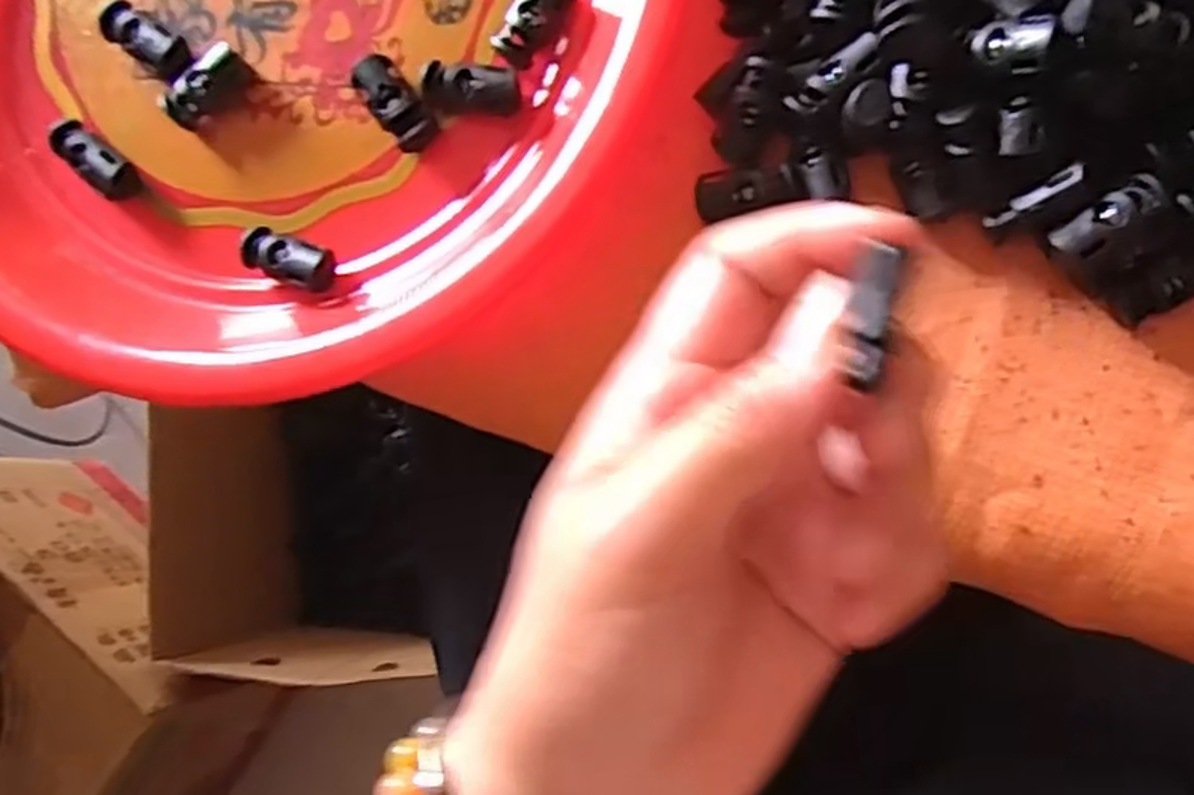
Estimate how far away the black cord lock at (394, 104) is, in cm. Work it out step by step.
Opposite edges: (358, 62), (428, 146)
Physical size ≈ 3.1 cm
Apparent size = √((428 − 358)² + (146 − 62)²) = 109 px
Focal length ≈ 960 px
Distance = focal length × physical size / apparent size = 960 × 3.1 / 109 = 27.3 cm
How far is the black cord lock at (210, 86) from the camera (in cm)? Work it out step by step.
Opposite edges: (172, 120), (245, 59)
Physical size ≈ 2.8 cm
Apparent size = √((245 − 172)² + (120 − 59)²) = 95 px
Distance = focal length × physical size / apparent size = 960 × 2.8 / 95 = 28.3 cm
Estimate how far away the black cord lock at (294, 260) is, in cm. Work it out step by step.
Opposite edges: (240, 245), (336, 277)
Physical size ≈ 3.0 cm
Apparent size = √((336 − 240)² + (277 − 245)²) = 101 px
Distance = focal length × physical size / apparent size = 960 × 3.0 / 101 = 28.5 cm
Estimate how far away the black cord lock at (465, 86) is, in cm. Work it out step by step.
Opposite edges: (421, 87), (521, 92)
Physical size ≈ 2.8 cm
Apparent size = √((521 − 421)² + (92 − 87)²) = 100 px
Distance = focal length × physical size / apparent size = 960 × 2.8 / 100 = 26.9 cm
